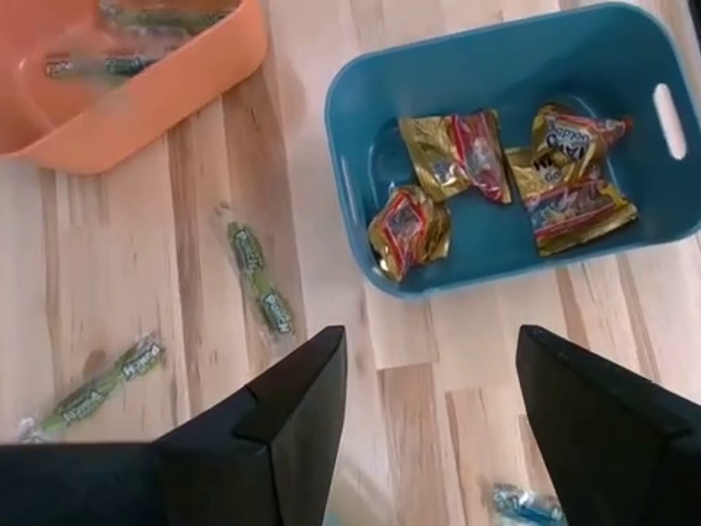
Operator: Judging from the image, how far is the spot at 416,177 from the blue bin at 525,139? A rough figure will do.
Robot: approximately 85mm
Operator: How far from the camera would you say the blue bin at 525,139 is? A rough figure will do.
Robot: approximately 333mm
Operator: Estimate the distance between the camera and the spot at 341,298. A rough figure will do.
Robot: approximately 339mm
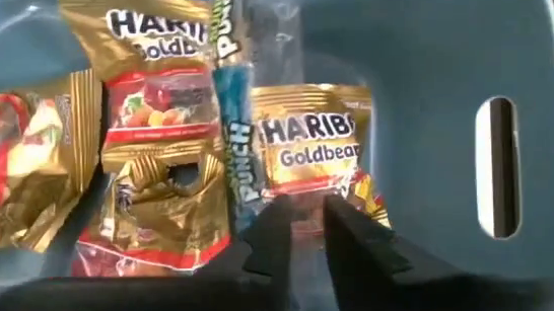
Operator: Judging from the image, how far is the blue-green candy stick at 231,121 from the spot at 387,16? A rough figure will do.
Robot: approximately 71mm
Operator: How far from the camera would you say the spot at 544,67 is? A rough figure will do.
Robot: approximately 98mm
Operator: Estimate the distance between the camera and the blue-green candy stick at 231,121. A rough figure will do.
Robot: approximately 114mm
